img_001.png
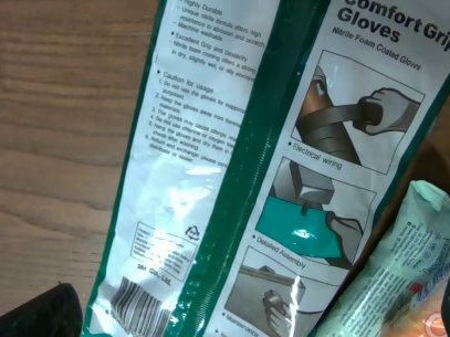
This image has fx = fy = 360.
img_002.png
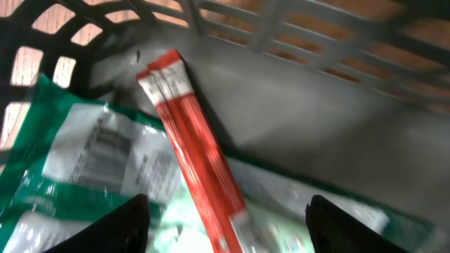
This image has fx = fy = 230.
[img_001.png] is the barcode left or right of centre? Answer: Left.
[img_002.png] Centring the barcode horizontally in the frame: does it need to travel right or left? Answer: Right.
